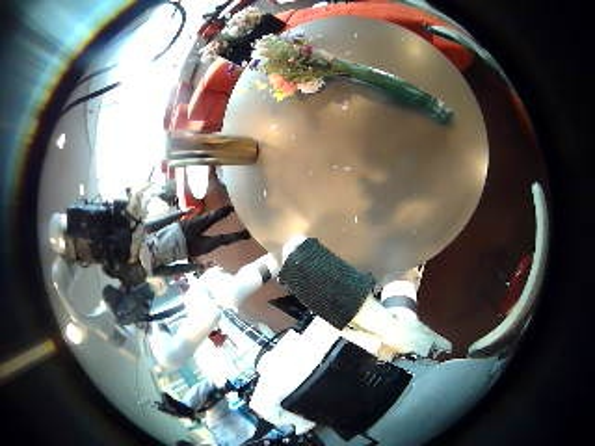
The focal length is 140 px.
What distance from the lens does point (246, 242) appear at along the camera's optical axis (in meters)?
2.02

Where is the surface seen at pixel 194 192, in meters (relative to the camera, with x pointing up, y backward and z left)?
(0.380, -1.660, 1.361)

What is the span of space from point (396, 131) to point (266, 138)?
1.188 ft

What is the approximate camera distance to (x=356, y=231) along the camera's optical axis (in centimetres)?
31.9

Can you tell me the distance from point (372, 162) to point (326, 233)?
8.14 inches

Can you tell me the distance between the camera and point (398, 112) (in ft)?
0.64

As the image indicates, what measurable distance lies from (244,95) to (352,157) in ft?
1.61

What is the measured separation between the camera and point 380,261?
0.30 metres

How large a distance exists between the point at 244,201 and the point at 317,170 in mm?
332

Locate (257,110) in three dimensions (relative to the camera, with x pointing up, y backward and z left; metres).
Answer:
(0.378, -0.398, 0.124)

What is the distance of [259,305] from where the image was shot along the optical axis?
2.29 metres

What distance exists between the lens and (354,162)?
11.17 inches

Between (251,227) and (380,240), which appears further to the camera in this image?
(251,227)

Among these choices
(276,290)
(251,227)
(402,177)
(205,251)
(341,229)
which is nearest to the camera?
(402,177)

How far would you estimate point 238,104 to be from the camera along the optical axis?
0.44 meters

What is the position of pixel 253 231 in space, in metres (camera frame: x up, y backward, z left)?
(-0.046, -0.554, 0.160)

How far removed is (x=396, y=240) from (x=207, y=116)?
2024mm

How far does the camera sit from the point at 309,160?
0.34 metres

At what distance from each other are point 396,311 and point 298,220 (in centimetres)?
33.6

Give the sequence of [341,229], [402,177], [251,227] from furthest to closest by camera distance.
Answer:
[251,227] → [341,229] → [402,177]

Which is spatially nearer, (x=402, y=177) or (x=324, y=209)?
(x=402, y=177)

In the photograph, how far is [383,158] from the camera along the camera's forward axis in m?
0.24

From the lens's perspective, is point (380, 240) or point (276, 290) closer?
point (380, 240)
